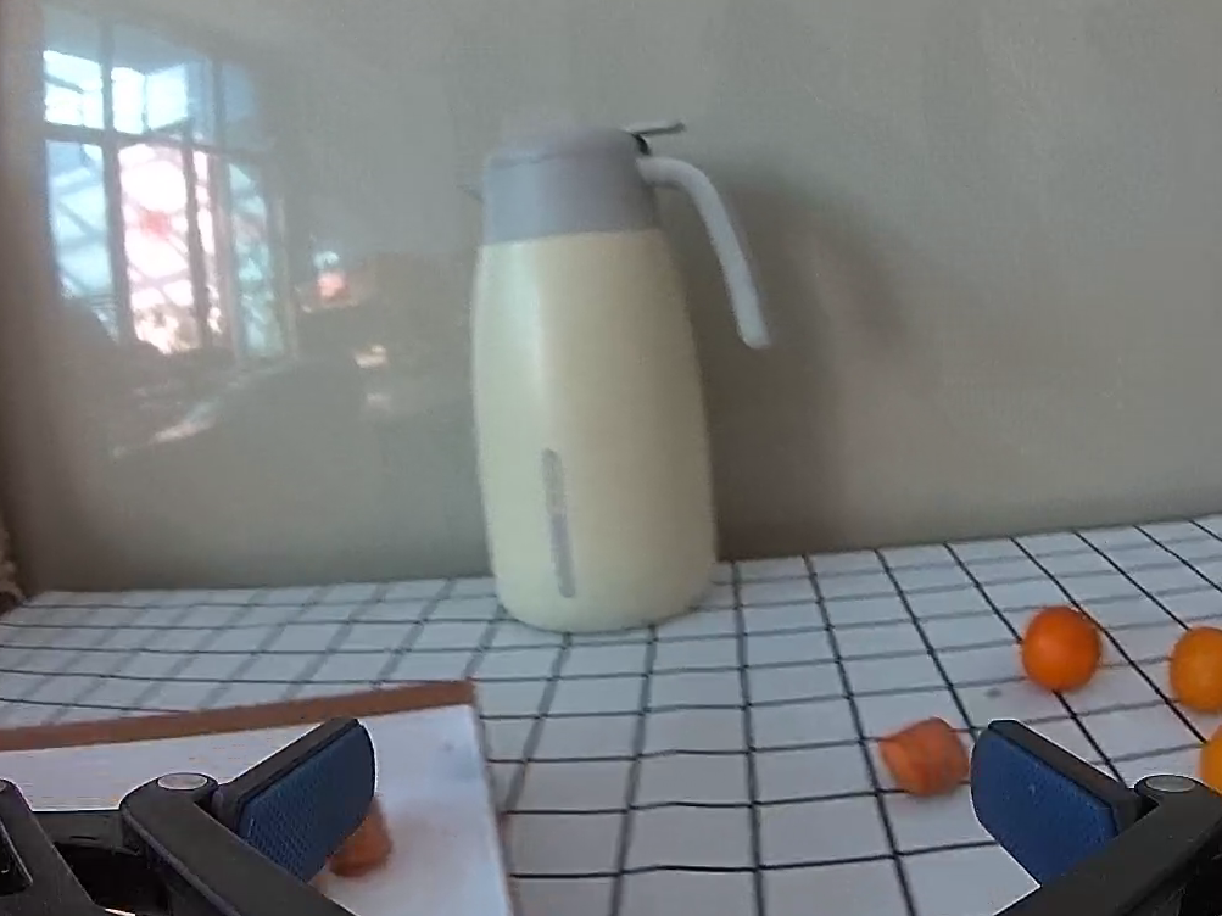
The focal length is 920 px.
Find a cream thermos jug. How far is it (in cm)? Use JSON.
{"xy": [591, 433], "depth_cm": 48.0}
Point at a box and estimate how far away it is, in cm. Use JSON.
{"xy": [429, 867], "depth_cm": 30.1}
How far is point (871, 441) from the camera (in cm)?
62.1
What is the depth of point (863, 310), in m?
0.60
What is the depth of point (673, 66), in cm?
56.6
